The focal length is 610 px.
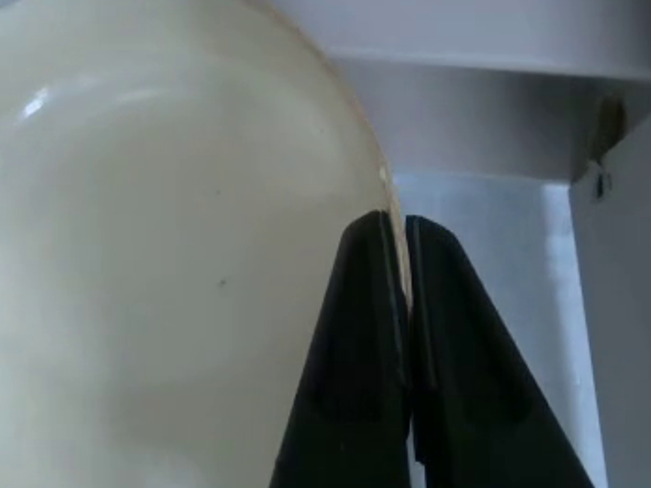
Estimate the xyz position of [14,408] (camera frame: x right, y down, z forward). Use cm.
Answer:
(-8.2, 4.4, 16.5)

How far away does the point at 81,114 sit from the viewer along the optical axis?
6.65 inches

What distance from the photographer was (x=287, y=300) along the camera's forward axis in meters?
0.16

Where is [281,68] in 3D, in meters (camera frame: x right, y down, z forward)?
(-0.011, -0.043, 0.152)

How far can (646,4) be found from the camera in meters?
0.44

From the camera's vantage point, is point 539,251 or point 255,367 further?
point 539,251

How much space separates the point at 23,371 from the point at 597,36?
43.9 centimetres

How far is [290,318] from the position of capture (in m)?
0.15

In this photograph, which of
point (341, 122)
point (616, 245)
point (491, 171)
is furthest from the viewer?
point (491, 171)

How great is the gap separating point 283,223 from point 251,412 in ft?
0.16

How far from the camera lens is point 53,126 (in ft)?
0.56

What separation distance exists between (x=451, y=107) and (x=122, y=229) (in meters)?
0.62

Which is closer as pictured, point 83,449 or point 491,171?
point 83,449

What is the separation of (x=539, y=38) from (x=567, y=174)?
28.5 cm

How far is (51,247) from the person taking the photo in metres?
0.17

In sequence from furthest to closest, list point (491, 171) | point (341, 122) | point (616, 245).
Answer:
point (491, 171) → point (616, 245) → point (341, 122)

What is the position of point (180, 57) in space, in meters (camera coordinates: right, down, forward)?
(-0.037, -0.048, 0.160)

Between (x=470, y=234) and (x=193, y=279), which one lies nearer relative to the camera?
(x=193, y=279)

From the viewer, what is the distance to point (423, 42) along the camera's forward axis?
46.3 cm

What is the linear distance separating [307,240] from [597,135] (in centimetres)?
50.9

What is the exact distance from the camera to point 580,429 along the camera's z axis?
775 mm

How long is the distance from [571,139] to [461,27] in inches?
12.15

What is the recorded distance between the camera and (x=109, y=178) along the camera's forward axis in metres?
0.17
